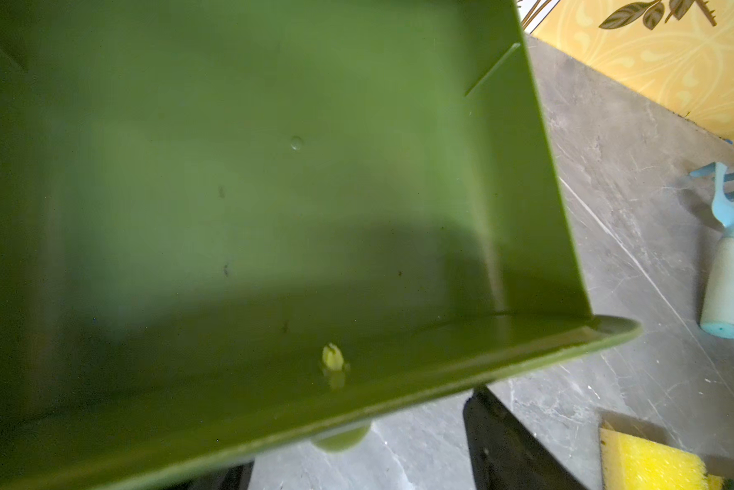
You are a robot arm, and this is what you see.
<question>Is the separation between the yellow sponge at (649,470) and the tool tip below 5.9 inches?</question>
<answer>no</answer>
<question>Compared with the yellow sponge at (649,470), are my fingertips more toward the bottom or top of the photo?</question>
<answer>top</answer>
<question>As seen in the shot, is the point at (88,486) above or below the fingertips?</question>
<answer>below</answer>
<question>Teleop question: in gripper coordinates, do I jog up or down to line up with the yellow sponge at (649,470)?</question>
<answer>down</answer>
